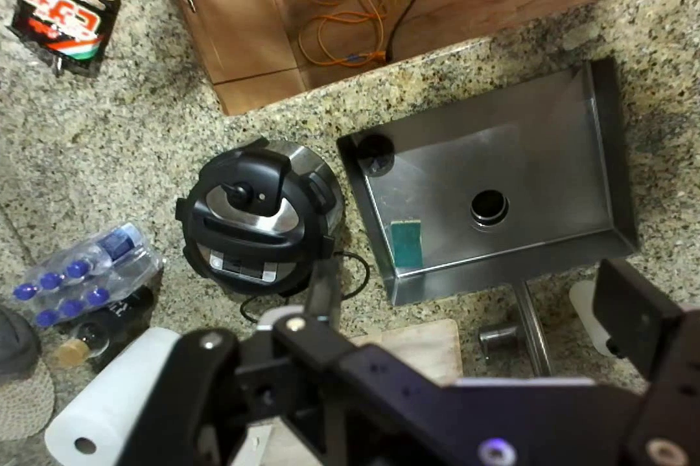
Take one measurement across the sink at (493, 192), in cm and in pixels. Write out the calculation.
Physical size ≈ 54.0 cm
Endpoints: (366, 231), (625, 153)
Size in the image = sqrt((625 - 366)^2 + (231 - 153)^2) = 270 px
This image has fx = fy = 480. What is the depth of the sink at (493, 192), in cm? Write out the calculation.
Depth = focal length * physical size / size in the image = 480 * 54.0 / 270 = 96.0 cm
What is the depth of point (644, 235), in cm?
93.4
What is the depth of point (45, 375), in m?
1.03
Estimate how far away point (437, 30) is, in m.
1.59
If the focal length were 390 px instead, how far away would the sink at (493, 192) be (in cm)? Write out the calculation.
Depth = focal length * physical size / size in the image = 390 * 54.0 / 270 = 78.0 cm
